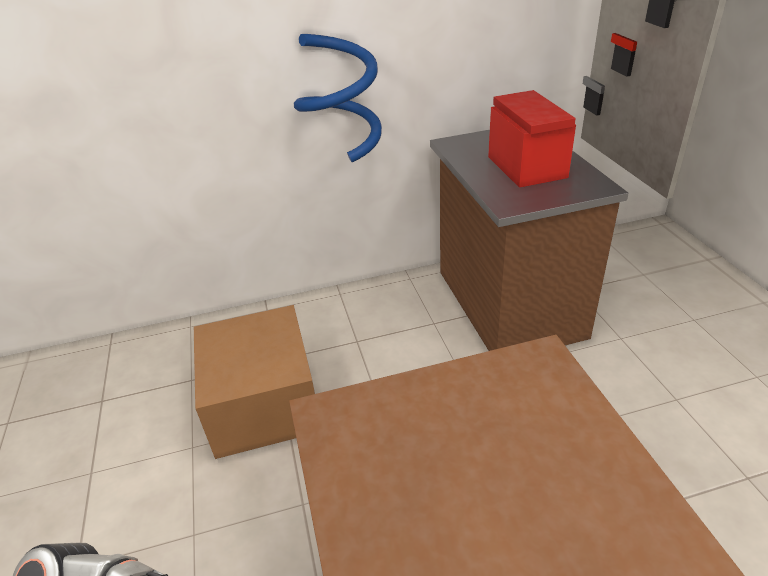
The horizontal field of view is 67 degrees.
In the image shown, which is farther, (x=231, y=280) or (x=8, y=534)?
(x=231, y=280)

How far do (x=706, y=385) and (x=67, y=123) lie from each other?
10.738 feet

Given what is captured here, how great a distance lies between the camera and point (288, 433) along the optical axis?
8.780 feet

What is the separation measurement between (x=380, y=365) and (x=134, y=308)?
58.20 inches

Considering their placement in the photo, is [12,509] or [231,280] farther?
[231,280]

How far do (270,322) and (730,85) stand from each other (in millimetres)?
2880

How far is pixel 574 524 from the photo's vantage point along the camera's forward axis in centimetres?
140.0

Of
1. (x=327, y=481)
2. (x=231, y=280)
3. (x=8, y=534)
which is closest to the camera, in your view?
(x=327, y=481)

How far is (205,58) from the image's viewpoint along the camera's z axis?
2.677 m

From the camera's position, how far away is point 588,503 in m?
1.441

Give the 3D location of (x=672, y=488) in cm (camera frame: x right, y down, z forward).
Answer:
(72.7, 50.5, 145.9)

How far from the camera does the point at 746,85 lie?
3.182 meters

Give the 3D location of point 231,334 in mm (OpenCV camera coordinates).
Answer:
(-735, 224, 2791)

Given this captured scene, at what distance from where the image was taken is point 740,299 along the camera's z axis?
3.294m

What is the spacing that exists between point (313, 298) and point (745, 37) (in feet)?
9.190

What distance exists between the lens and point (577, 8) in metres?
3.017

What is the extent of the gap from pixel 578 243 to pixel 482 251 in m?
0.452

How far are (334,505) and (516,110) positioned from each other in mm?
1903

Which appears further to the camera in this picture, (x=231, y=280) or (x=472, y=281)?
(x=231, y=280)

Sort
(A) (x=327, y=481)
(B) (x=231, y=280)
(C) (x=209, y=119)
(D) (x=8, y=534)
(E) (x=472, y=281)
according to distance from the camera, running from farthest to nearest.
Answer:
(B) (x=231, y=280) > (E) (x=472, y=281) > (C) (x=209, y=119) > (D) (x=8, y=534) > (A) (x=327, y=481)

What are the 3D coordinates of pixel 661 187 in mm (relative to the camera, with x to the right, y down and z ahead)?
(1288, -466, 2688)

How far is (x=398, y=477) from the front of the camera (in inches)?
60.36

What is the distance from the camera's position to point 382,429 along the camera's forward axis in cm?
166.1
